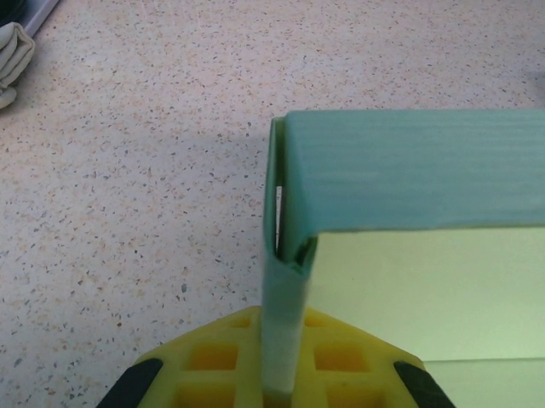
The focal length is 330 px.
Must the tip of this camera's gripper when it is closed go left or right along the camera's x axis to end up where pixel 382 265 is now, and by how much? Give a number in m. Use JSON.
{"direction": "right", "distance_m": 0.032}

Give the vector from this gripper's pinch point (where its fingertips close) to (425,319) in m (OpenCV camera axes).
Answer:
(0.052, 0.006, 0.022)

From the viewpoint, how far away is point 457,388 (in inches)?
4.99

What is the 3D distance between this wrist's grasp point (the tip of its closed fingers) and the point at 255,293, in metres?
0.115

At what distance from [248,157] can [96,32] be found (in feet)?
0.718

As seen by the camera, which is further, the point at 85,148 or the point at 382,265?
the point at 85,148

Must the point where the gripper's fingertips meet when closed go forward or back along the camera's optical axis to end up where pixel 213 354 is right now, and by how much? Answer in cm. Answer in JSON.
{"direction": "back", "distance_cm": 2.3}

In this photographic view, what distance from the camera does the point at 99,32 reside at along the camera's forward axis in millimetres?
328

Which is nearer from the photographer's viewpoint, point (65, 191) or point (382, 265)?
point (382, 265)

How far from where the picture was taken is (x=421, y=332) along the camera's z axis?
0.389 feet

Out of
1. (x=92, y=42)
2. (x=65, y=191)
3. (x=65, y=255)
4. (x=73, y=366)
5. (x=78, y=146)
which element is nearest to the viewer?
(x=73, y=366)

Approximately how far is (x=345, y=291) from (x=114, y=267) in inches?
6.38

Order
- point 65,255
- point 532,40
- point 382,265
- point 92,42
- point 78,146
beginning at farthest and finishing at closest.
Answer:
point 532,40 → point 92,42 → point 78,146 → point 65,255 → point 382,265

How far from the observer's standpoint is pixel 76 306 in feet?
0.644

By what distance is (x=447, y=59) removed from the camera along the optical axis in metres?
0.331

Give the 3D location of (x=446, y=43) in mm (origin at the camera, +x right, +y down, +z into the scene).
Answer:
(183, -168, 344)

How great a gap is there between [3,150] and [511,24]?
1.681 ft

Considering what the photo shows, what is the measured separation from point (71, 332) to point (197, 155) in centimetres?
14.3

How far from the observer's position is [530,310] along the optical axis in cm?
11.2

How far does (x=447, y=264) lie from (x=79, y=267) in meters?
0.207

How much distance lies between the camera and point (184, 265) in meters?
0.212

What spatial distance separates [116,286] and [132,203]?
0.059m

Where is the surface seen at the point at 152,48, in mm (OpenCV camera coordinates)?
(-116, -151, 319)

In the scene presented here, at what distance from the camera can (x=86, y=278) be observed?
20.5cm

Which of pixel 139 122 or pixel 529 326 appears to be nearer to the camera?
pixel 529 326

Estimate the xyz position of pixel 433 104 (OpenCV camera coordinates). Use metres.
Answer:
(0.146, -0.090, 0.297)

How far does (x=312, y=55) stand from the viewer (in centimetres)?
32.4
